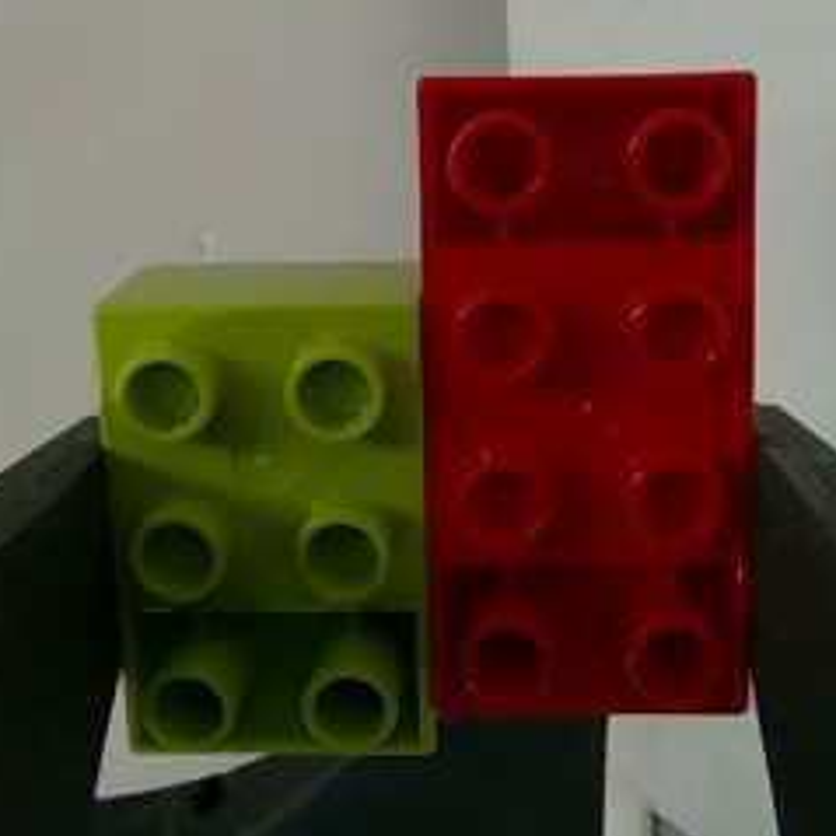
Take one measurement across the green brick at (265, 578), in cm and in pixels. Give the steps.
Actual size ≈ 4.8 cm
Opposite edges: (256, 265), (271, 751)
Size in pixels = √((271 − 256)² + (751 − 265)²) = 486 px
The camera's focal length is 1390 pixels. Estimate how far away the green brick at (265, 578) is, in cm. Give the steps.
Depth = focal length × actual size ÷ size in pixels = 1390 × 4.8 ÷ 486 = 13.7 cm
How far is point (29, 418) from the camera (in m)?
0.743
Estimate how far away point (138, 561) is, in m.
0.129
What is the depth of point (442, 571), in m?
0.129
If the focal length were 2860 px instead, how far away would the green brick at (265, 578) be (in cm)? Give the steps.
Depth = focal length × actual size ÷ size in pixels = 2860 × 4.8 ÷ 486 = 28.2 cm
